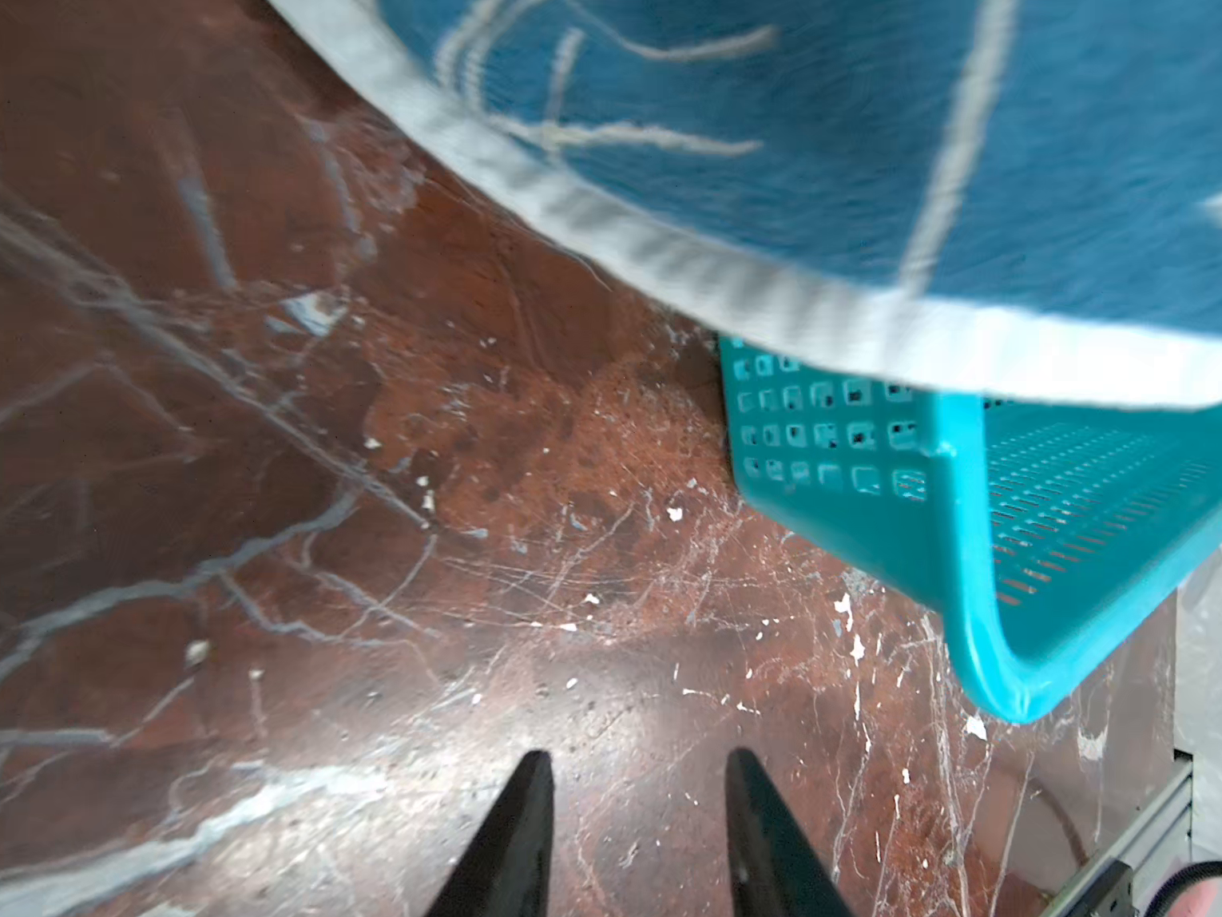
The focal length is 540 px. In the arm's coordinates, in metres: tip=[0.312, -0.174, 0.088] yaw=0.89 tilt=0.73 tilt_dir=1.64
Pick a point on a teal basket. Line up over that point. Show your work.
Teal basket: pixel (1103, 505)
Spot straight below the gripper: (488, 659)
Gap right in the picture: about 0.252 m
Gap up in the picture: about 0.038 m
Picture right, in the arm's axes = (cos(yaw), sin(yaw)) = (cos(0.89), sin(0.89)) = (0.629, 0.777)
Picture up, in the arm's axes = (-sin(yaw), cos(yaw)) = (-0.777, 0.629)
Move = gap right * picture right + gap up * picture up = 0.252 * (0.629, 0.777) + 0.038 * (-0.777, 0.629) = (0.129, 0.220) m
Target = tip + move = (0.312, -0.174) + (0.129, 0.220) = (0.441, 0.046) m
Distance to move = sqrt(0.129^2 + 0.220^2) = 0.255 m
Lined up to begin with (within 0.02 m)? 0.255 >= 0.02, so no
